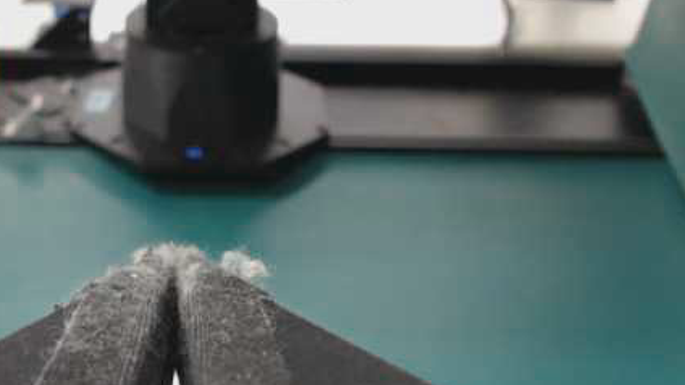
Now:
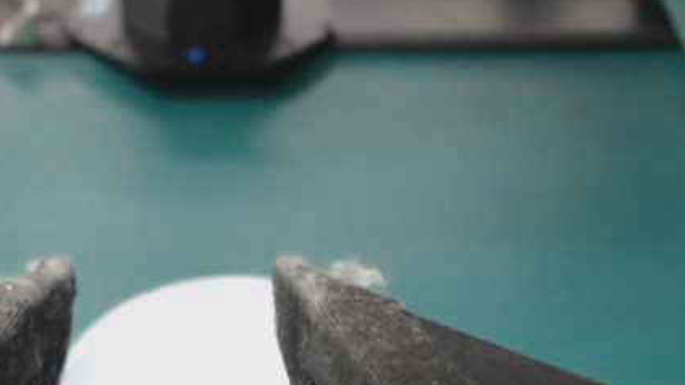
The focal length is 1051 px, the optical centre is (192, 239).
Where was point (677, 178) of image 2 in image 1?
[661, 282]
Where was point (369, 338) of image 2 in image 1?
on the gripper
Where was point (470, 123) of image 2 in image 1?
[460, 225]
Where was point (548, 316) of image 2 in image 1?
out of view
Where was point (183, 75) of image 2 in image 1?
[182, 171]
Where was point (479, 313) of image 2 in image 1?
out of view
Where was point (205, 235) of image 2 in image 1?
hidden
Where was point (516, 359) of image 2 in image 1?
on the gripper
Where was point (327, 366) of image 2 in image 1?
on the gripper
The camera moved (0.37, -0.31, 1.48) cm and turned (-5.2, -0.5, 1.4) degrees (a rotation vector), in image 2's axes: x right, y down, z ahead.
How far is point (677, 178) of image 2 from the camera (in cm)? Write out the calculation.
In image 1: (661, 282)
Lens distortion: small
Without the rotation = (661, 282) rotated by (5.2, 0.5, -1.4) degrees = (672, 175)
Parallax in x = 672 - 677 = -5 px, too small to triangulate
Depth ≈ 64.4 cm
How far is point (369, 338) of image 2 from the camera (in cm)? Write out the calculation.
In image 1: it moves with the camera, so can't triangulate
Depth ≈ 11.2 cm
